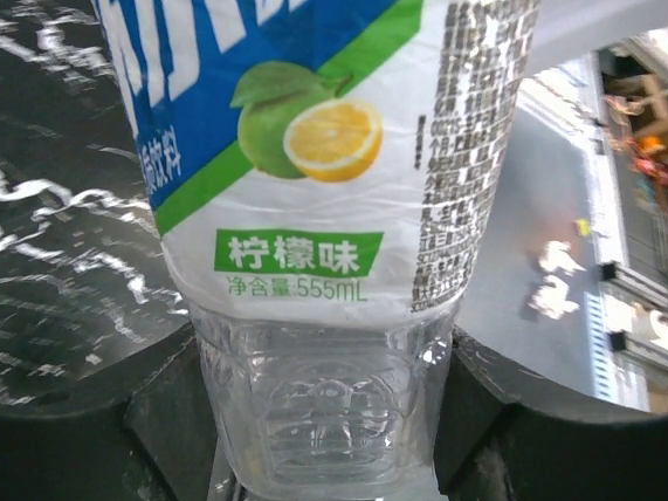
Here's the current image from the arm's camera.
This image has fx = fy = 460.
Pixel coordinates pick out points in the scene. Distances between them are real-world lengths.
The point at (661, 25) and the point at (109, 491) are 43 cm apart.
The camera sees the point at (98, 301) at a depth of 34 cm.
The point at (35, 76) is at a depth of 37 cm.
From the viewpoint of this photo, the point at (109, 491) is 7 cm away.
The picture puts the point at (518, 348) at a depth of 56 cm.
